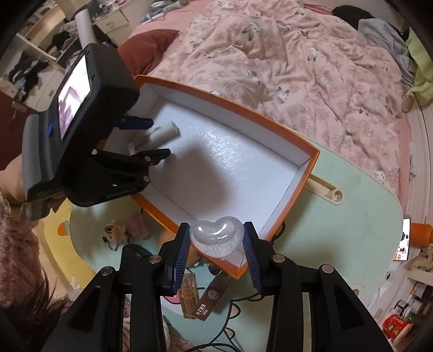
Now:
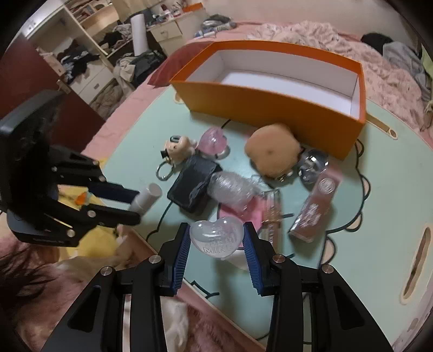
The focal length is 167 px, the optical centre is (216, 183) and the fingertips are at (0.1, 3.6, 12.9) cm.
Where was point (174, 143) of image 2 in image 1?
[108, 233]
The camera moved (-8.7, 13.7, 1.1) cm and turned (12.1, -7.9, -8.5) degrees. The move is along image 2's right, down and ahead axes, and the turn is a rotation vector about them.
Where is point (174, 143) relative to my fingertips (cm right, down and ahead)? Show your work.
In image 1: (108, 233)
Lens distortion: too large to triangulate
Estimated depth ≈ 18.2 cm
Right of the camera ≈ -4.8 cm
Down from the camera ≈ -4.7 cm
From the fingertips = (right, down, depth) − fingertips = (-4.8, -4.7, 18.2) − (0.1, 3.6, 12.9) = (-4.9, -8.3, 5.3) cm
Between the fingers? no
